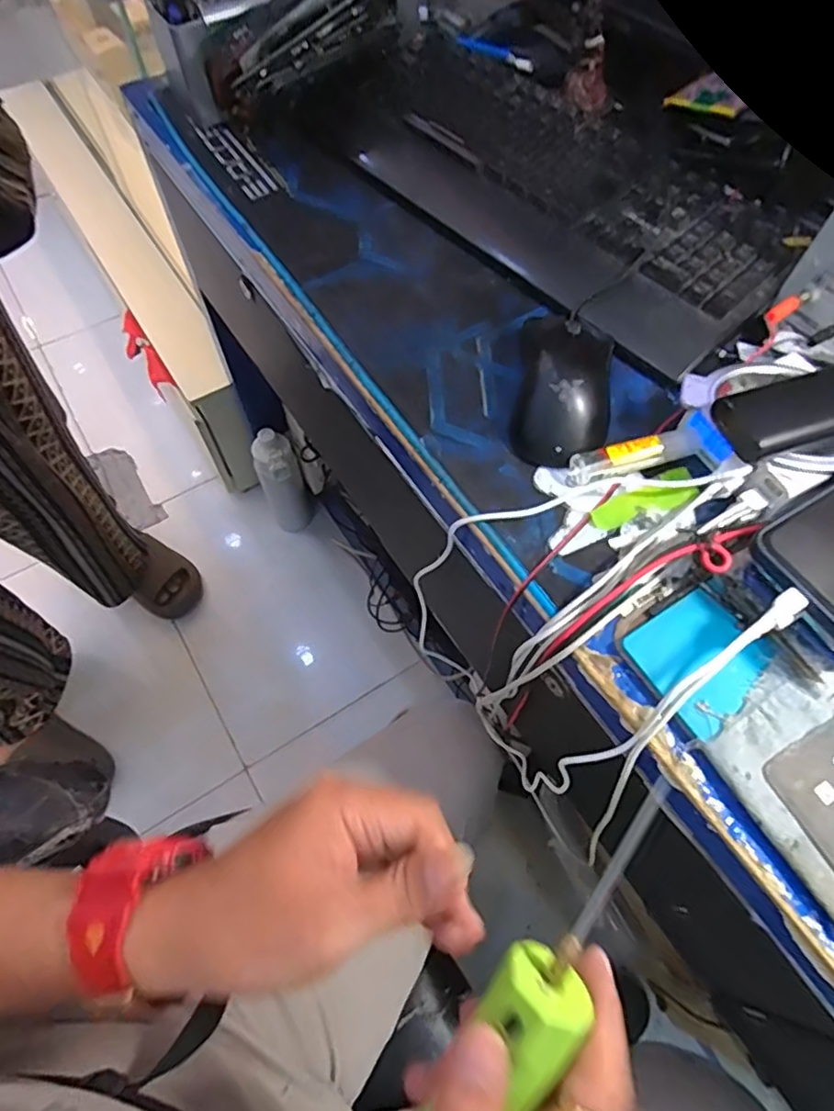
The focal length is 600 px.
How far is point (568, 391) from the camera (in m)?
0.403
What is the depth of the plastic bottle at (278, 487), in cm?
117.5
